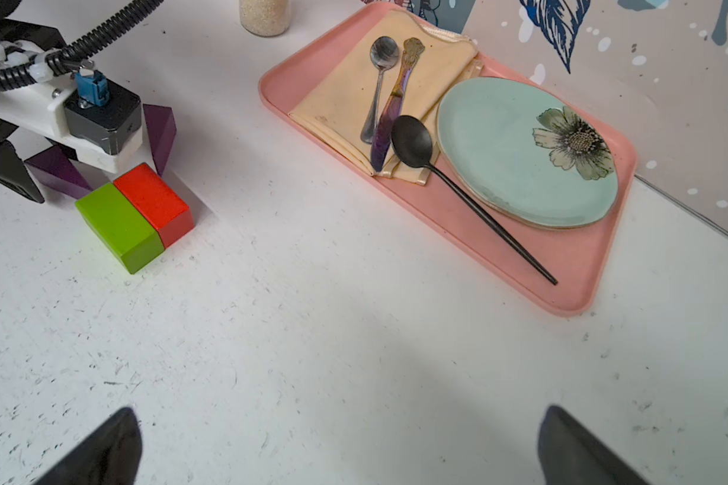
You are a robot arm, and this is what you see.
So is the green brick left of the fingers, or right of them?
left
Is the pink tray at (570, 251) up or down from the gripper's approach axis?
down
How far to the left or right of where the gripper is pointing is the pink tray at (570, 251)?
right: 0.217m
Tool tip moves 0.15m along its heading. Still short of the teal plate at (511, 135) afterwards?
yes
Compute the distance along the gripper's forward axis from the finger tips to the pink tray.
0.260m
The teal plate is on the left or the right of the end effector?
right
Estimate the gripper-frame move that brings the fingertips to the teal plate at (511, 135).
right: 0.188m, down: 0.053m, forward: 0.372m
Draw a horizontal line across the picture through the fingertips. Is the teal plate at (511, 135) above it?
yes
